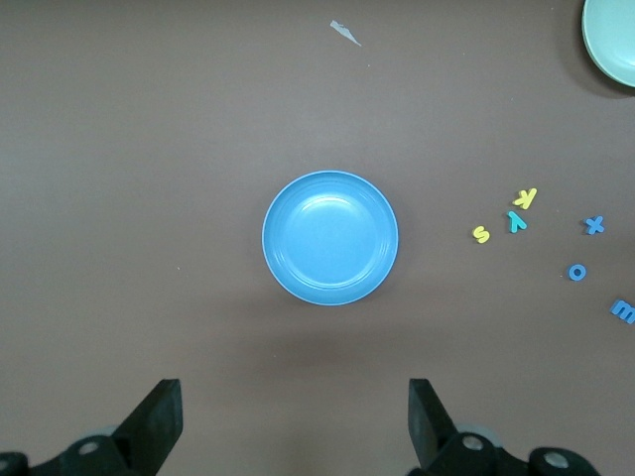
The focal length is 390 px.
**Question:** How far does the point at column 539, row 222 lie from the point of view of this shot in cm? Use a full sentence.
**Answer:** Measured from the camera, the point at column 539, row 222 is 57.0 cm away.

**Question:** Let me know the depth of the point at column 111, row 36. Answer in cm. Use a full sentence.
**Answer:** The estimated depth of the point at column 111, row 36 from the camera is 55.6 cm.

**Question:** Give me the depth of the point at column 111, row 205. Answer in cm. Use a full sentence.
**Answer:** The picture puts the point at column 111, row 205 at a depth of 58.2 cm.

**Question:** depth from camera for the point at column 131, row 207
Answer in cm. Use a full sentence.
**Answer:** The camera's distance to the point at column 131, row 207 comes out to 58.1 cm.

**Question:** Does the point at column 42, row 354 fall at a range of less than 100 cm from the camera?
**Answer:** Yes

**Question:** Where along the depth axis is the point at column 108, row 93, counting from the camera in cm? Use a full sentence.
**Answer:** From the viewpoint of this photo, the point at column 108, row 93 is 56.5 cm away.

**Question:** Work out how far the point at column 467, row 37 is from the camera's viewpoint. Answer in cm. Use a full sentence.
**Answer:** The point at column 467, row 37 is at a depth of 54.4 cm.

